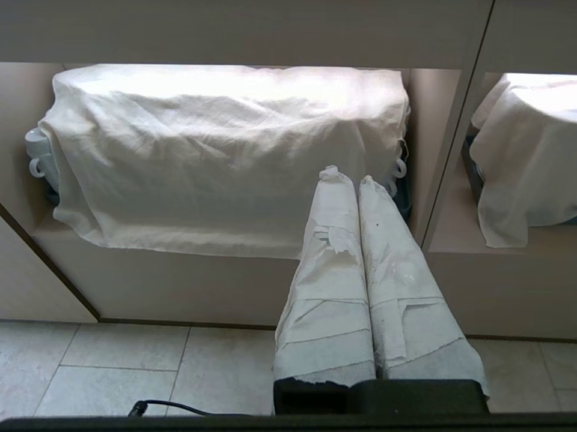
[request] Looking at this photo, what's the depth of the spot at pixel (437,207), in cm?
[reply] Its depth is about 66.9 cm.
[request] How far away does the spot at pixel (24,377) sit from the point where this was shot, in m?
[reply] Depth: 1.089 m.
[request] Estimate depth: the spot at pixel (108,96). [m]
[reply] 0.820 m.
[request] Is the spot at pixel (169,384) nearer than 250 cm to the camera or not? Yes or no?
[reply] Yes.
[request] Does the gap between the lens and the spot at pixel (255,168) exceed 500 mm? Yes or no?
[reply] Yes.
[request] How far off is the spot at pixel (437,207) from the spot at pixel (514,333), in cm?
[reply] I'd say 58.1 cm.
